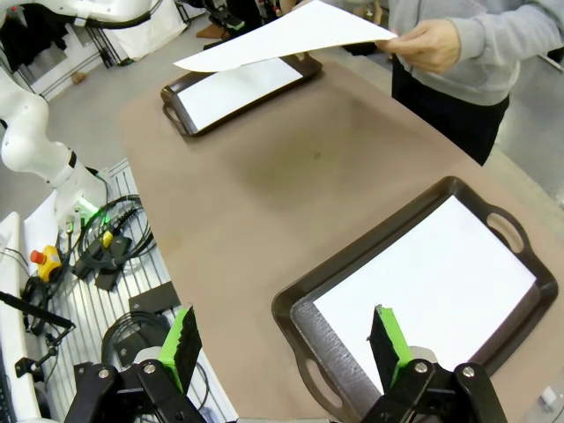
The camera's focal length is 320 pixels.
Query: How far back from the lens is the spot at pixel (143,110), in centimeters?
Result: Estimated at 83.8 centimeters.
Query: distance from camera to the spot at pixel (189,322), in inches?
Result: Its depth is about 5.2 inches.
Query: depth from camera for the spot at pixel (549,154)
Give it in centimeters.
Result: Depth: 149.7 centimeters.
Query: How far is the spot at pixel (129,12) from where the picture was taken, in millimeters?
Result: Somewhere near 568 millimeters.
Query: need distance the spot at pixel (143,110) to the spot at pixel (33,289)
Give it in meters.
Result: My estimate is 0.632 meters.
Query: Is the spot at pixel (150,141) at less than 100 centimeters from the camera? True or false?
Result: true
